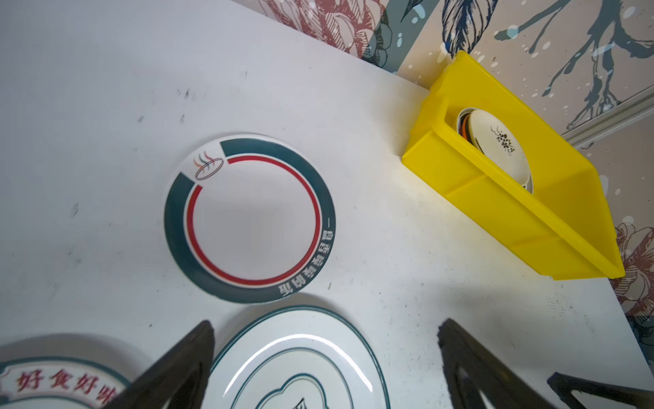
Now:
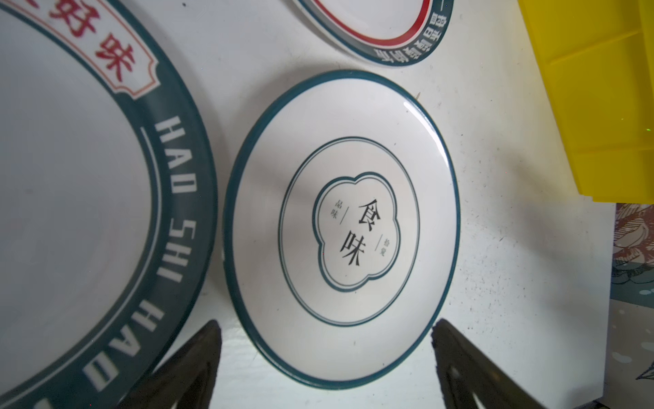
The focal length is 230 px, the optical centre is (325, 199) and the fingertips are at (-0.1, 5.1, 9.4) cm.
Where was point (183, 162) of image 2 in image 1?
out of view
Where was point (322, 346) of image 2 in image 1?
out of view
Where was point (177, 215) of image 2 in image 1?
out of view
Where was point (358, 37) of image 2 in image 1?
[264, 284]
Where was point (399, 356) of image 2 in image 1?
out of view
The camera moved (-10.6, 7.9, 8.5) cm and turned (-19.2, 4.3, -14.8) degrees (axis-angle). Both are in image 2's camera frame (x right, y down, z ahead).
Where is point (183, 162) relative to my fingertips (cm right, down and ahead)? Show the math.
Match in image 1: out of view, so can't triangulate
Depth by eye ≈ 10.0 cm
Right of the camera = (x - centre x) × depth / focal length = (183 - 325) × 10.0 / 230 = -6.2 cm
Down from the camera = (y - centre y) × depth / focal length = (162 - 199) × 10.0 / 230 = -1.6 cm
From the fingertips = (right, down, depth) - fingertips = (-6.2, -1.6, 10.0) - (-0.1, 5.1, 9.4) = (-6.1, -6.7, 0.6) cm
If I closed now, would that point be between the fingertips? no
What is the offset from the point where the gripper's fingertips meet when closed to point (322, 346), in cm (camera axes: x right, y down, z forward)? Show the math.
Match in image 1: out of view, so can't triangulate
Depth by eye ≈ 14.3 cm
Right of the camera ≈ -0.2 cm
Down from the camera ≈ 8.5 cm
From the fingertips = (right, down, depth) - fingertips = (-0.2, 8.5, 14.3) - (-0.1, 5.1, 9.4) = (-0.1, 3.4, 4.9) cm
If I closed now, would that point be between the fingertips? no
